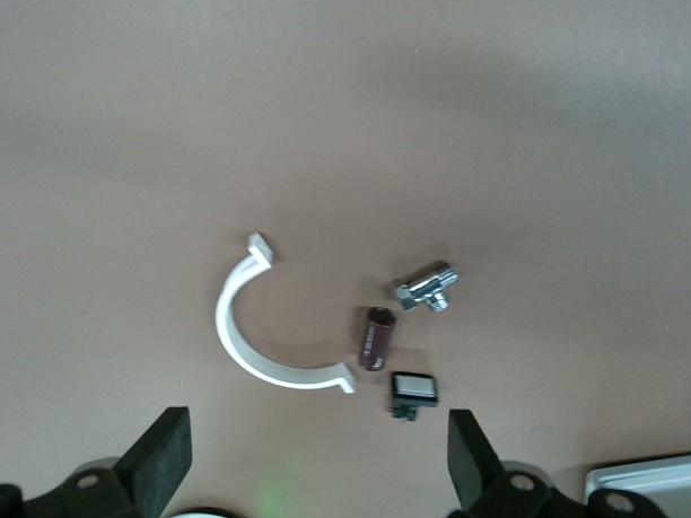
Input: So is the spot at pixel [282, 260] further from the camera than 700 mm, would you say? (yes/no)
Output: No
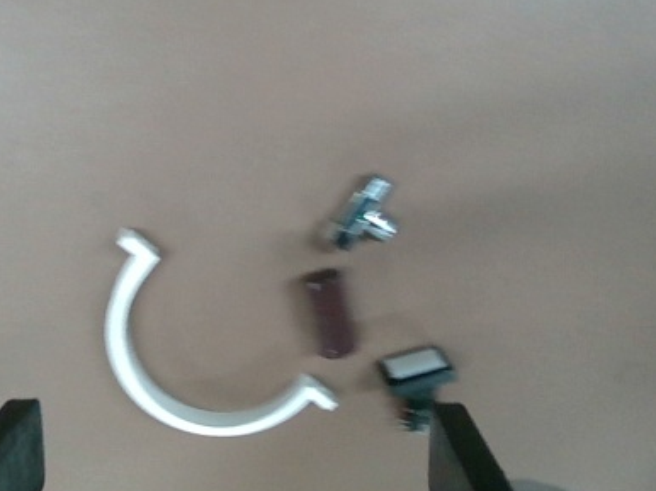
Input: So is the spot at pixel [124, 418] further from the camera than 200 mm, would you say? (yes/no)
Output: Yes
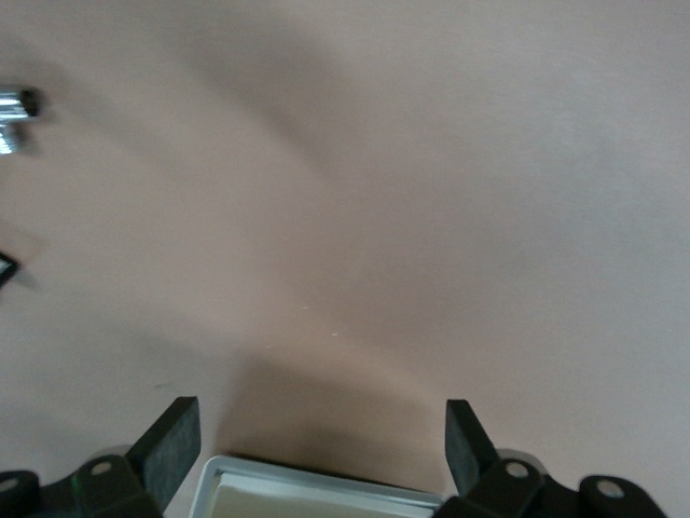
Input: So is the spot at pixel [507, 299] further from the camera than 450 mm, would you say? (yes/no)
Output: No
